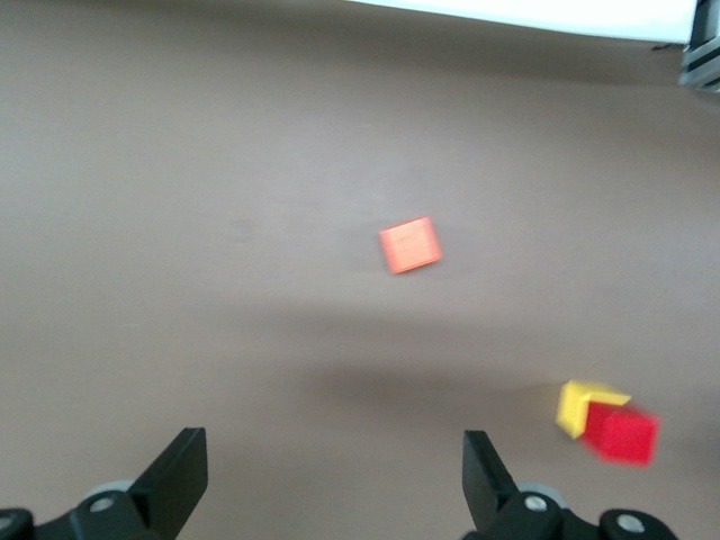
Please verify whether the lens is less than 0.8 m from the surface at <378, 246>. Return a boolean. True
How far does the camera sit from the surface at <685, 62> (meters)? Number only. 0.488
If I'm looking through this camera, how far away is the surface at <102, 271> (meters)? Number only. 0.516
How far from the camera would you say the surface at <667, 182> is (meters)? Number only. 0.501
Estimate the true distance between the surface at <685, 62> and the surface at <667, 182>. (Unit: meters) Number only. 0.134
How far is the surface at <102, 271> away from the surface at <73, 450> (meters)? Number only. 0.229
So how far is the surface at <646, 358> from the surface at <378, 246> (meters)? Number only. 0.349
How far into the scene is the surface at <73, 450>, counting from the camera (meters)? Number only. 0.537
